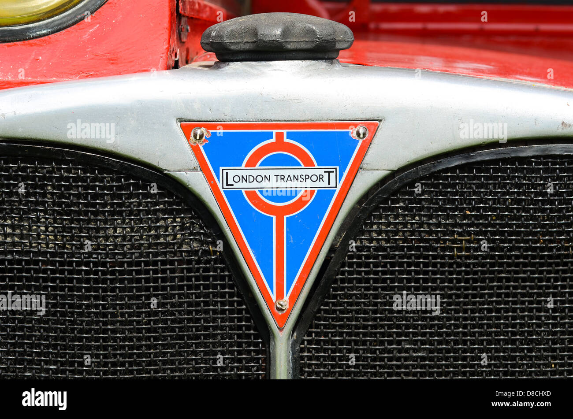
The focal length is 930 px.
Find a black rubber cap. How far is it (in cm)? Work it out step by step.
Position in the image: (277, 38)
Edges: (201, 39), (353, 37)
Size in the image = √((353 - 201)² + (39 - 37)²) = 152 px
Real size ≈ 10.9 cm
Distance from the camera = focal length · real size / size in the image = 930 · 10.9 / 152 = 66.7 cm
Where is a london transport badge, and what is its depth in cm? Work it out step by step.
Position in the image: (279, 193)
Edges: (279, 122), (282, 327)
Size in the image = √((282 - 279)² + (327 - 122)²) = 205 px
Real size ≈ 14.5 cm
Distance from the camera = focal length · real size / size in the image = 930 · 14.5 / 205 = 65.8 cm
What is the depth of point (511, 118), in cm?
65.1
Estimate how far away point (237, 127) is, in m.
0.647
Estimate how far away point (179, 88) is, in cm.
64.5
